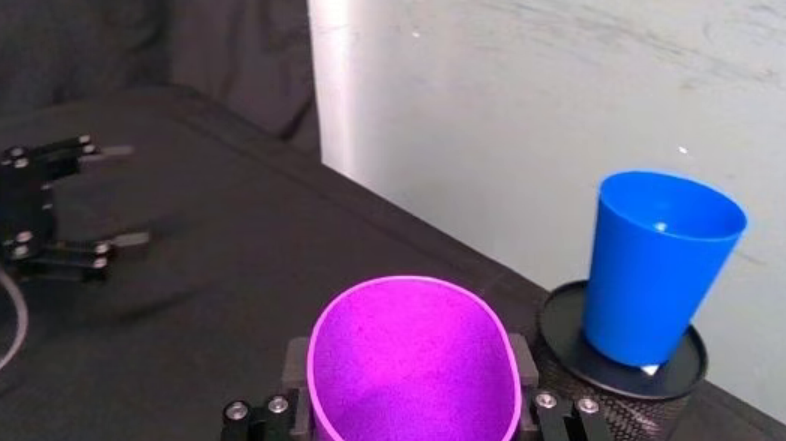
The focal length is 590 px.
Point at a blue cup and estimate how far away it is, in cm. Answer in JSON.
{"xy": [656, 299], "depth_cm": 26.2}
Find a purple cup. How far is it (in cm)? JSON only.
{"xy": [413, 369], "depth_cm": 17.3}
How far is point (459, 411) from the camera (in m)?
0.17
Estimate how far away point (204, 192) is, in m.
0.60
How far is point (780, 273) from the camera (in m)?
0.59
